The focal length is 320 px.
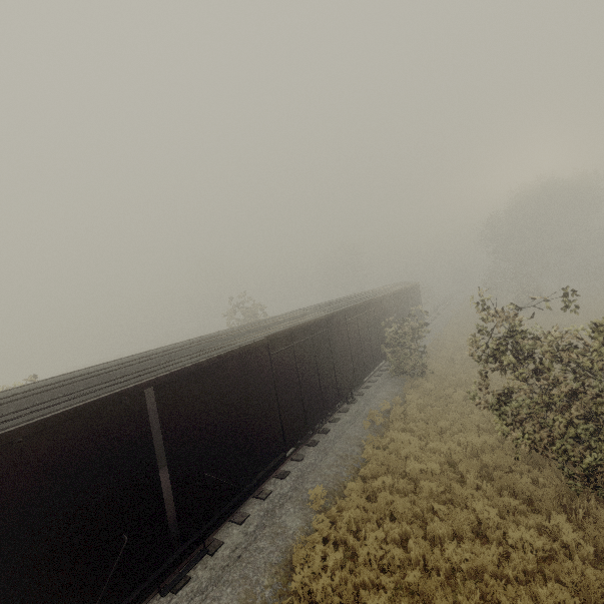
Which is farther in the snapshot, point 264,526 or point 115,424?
point 264,526

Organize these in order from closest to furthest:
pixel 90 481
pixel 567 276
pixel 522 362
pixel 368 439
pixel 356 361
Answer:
pixel 90 481, pixel 522 362, pixel 368 439, pixel 356 361, pixel 567 276

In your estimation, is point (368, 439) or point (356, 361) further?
point (356, 361)

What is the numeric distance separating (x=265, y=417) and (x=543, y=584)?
6948 mm

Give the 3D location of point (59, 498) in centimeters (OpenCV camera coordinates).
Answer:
(-373, 303, 495)

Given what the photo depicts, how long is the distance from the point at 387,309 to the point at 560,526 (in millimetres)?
13669

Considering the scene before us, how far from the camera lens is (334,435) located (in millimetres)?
13042

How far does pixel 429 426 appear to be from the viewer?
511 inches

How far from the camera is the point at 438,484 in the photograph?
9137mm

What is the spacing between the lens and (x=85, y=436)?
5.34m

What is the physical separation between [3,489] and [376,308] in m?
16.6

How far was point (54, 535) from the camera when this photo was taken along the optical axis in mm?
4848

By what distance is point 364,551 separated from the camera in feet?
24.4

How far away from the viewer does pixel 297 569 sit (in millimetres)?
7229

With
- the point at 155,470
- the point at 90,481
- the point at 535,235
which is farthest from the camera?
the point at 535,235

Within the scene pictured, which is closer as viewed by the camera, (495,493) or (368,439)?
(495,493)

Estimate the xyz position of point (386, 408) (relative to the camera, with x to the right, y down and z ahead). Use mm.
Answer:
(3773, 4799, 14522)

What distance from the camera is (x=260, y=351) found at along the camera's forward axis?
9436 mm

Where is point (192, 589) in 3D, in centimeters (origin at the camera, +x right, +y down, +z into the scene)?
(-238, 626, 705)
